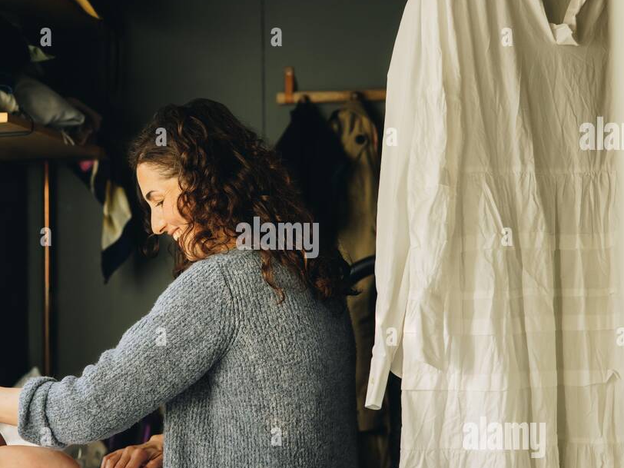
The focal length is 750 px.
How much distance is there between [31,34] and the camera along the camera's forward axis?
2.25m

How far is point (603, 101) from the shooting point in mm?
1403

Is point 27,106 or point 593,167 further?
point 27,106

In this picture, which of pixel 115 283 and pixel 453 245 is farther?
pixel 115 283

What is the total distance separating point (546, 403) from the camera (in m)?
1.24

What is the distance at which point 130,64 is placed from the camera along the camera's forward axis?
2.47 m

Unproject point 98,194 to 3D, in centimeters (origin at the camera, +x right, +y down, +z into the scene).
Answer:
(-67, -12, 233)

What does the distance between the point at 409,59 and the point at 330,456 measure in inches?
27.0

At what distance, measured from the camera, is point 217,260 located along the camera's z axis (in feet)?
3.92

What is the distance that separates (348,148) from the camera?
224 cm

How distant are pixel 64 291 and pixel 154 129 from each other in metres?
1.29

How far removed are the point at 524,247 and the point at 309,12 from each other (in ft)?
4.65

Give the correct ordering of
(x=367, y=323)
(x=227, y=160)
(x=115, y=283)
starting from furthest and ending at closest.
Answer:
(x=115, y=283), (x=367, y=323), (x=227, y=160)

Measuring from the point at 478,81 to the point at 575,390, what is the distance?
555mm

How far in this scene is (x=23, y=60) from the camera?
210 centimetres

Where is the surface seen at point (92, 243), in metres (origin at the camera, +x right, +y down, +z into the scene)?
(-0.73, 0.03, 2.45)

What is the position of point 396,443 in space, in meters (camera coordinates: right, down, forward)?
(0.23, 0.56, 2.00)

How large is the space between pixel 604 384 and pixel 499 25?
2.11ft

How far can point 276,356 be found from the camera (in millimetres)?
1188

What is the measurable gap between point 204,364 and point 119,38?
162 centimetres

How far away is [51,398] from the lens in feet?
3.78

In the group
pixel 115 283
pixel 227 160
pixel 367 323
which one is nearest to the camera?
pixel 227 160

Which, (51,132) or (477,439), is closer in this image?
(477,439)
